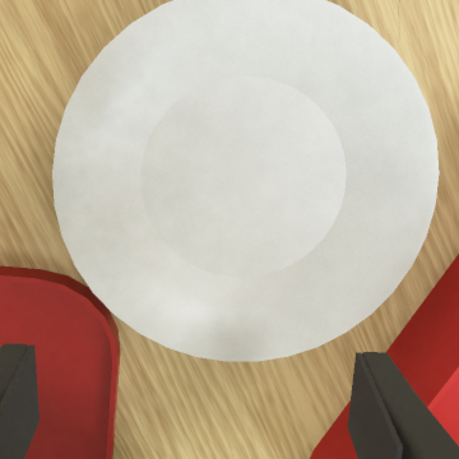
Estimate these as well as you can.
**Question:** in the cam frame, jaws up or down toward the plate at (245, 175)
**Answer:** Up

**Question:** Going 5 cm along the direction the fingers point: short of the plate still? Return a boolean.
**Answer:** True

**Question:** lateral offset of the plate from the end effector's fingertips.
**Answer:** 2.0 cm right

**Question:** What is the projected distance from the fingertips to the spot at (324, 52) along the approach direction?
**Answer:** 11.6 cm

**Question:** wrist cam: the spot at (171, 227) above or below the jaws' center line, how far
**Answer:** 0.3 cm up

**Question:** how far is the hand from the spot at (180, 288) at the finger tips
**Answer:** 11.7 cm

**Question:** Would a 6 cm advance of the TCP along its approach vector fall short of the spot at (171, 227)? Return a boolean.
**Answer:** True

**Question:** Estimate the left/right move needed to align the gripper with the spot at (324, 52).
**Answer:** 4.9 cm right

